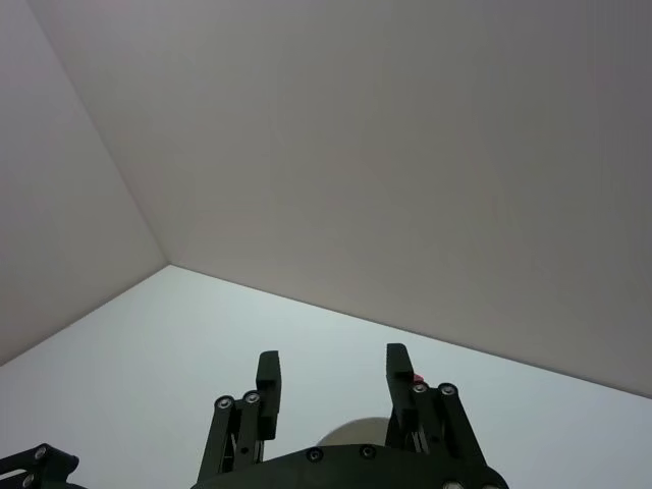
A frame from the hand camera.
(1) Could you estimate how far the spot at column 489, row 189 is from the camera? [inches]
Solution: About 12.6 in.
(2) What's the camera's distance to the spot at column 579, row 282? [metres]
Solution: About 0.313 m.
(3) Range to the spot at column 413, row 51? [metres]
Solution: About 0.301 m.
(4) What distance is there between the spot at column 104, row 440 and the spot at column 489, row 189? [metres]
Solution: About 0.513 m.
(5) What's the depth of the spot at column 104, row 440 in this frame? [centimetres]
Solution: About 48.0 cm.
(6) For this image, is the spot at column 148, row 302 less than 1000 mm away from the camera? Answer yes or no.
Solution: Yes.
